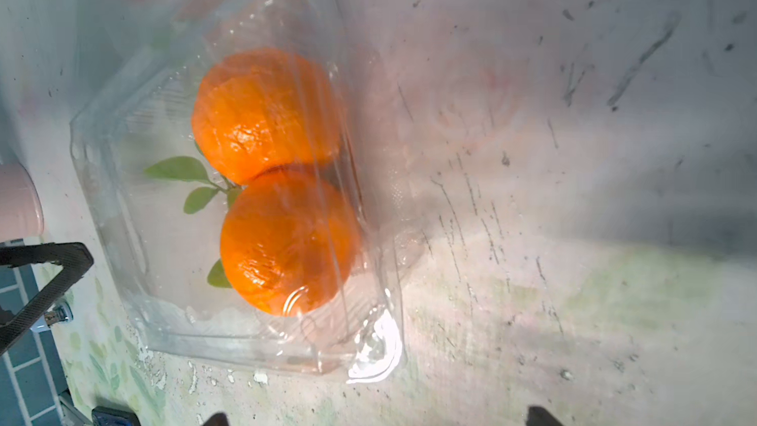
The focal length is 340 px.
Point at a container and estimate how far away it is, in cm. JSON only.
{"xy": [173, 92], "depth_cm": 24.8}
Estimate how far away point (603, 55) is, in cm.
11.7
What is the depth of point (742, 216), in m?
0.108
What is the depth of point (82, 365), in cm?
51.2
